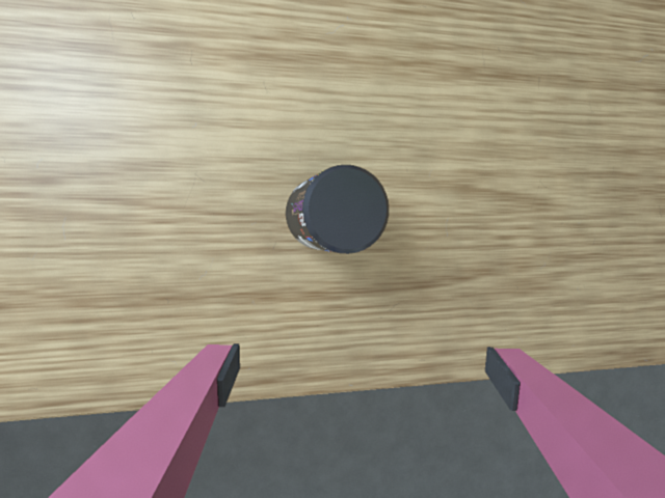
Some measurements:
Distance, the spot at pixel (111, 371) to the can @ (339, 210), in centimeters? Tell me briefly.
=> Around 27.0 cm.
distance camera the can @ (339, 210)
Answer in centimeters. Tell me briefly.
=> Depth: 39.1 cm.
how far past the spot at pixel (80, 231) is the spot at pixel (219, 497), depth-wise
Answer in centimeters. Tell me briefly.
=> Around 89.7 cm deeper.
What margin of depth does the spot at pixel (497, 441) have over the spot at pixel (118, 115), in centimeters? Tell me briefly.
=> I'd say 109.4 cm.
